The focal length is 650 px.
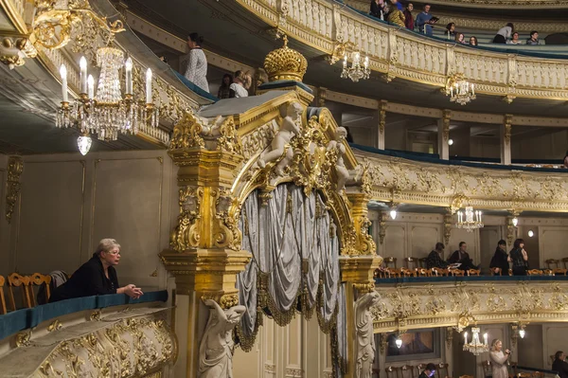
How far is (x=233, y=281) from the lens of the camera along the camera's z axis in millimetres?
7711

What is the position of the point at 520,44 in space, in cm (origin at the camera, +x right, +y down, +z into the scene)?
(773, -474, 2134)

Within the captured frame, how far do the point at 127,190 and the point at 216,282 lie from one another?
1.56 metres

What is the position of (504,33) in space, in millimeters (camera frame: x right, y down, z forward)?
(7334, -5173, 21719)

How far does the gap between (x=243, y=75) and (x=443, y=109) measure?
11.7m

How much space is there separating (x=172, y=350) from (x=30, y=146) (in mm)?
2971

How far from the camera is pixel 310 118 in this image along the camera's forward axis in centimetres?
990

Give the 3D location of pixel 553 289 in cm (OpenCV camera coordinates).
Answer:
(793, 296, 1920)

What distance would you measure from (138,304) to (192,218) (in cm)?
117

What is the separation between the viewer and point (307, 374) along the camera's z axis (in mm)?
12117

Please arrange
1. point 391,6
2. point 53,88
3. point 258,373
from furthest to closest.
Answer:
1. point 391,6
2. point 258,373
3. point 53,88

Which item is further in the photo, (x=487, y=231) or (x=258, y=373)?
(x=487, y=231)

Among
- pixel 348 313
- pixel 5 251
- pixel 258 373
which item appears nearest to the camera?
pixel 5 251

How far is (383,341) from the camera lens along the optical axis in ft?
59.6

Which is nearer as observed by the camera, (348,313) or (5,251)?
(5,251)

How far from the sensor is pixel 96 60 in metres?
6.00

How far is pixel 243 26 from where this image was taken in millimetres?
13516

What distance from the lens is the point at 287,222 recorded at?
30.3ft

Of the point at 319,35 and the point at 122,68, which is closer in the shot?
the point at 122,68

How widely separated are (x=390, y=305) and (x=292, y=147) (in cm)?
779

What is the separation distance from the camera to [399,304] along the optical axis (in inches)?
640

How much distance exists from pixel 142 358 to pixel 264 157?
127 inches

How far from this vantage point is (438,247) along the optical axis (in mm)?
19172
